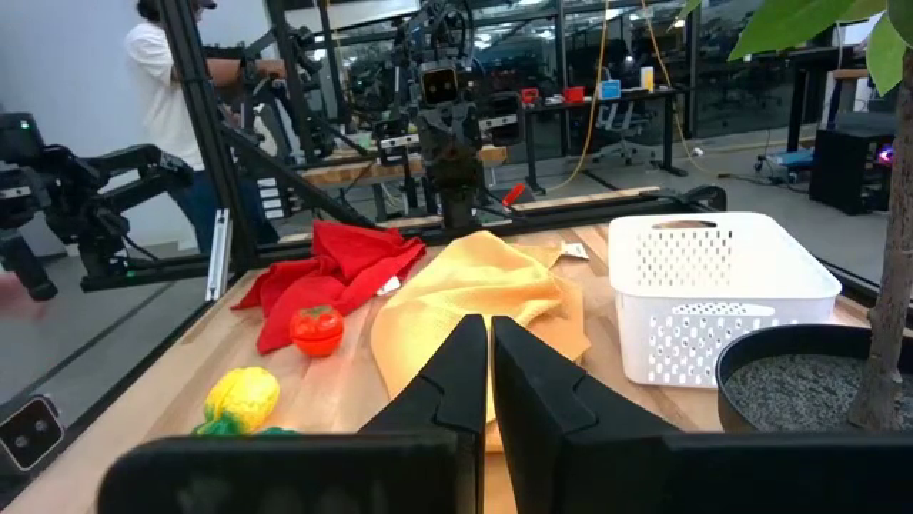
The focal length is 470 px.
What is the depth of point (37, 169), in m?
0.708
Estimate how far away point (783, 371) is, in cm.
23.9
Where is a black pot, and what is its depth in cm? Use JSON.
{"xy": [791, 340], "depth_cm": 24.9}
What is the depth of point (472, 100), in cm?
58.1
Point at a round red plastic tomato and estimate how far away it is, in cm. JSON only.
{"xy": [318, 323], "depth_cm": 46.5}
